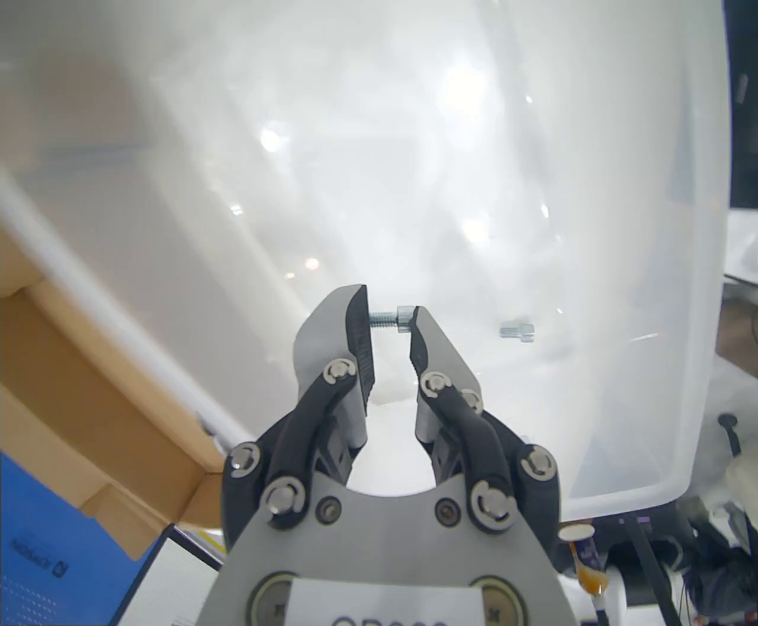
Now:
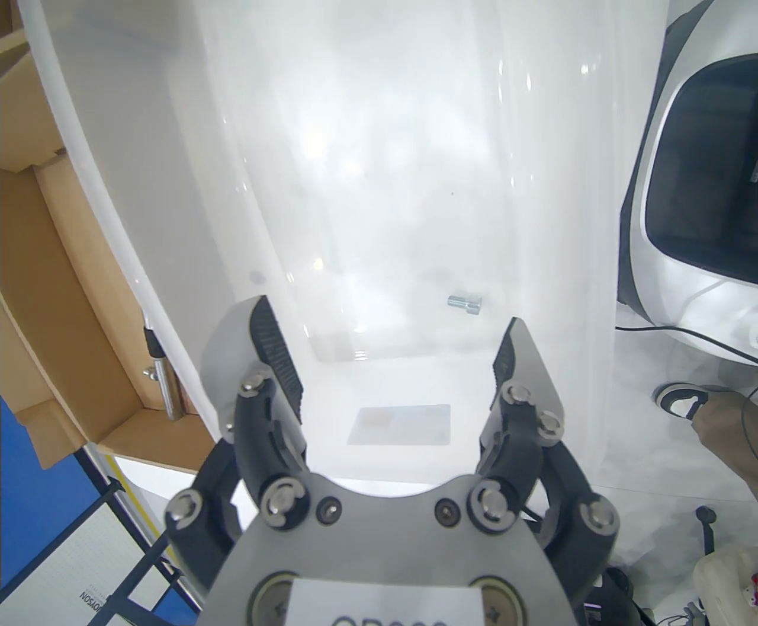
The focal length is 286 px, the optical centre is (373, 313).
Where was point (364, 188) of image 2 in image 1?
[397, 247]
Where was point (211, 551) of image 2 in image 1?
on the gripper
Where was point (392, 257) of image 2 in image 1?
[437, 305]
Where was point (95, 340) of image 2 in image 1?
[141, 428]
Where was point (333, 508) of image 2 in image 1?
on the gripper
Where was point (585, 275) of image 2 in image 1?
[637, 286]
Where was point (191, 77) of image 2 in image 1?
[179, 172]
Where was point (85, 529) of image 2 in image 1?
[160, 564]
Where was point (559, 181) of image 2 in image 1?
[605, 205]
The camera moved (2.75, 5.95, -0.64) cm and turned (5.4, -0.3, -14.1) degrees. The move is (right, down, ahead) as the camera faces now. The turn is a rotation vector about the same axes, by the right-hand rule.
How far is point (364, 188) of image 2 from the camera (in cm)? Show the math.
In image 1: (397, 247)
Lens distortion: small
Corrected for the turn = (397, 247) rotated by (-5.4, 0.3, 14.1) degrees = (410, 282)
Shift in y = 282 − 188 = 94 px
Pixels from centre = 282 − 313 = -31 px
Depth = (focal length × move down − pixels from centre × move ahead) ÷ shift = (286 × 5.95 − (-31) × (-0.64)) ÷ 94 = (1701.7 − 19.84) ÷ 94 = 1681.86 ÷ 94 = 17.9 cm
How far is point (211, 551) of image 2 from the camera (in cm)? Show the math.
In image 1: it moves with the camera, so can't triangulate
Depth by eye ≈ 6.0 cm
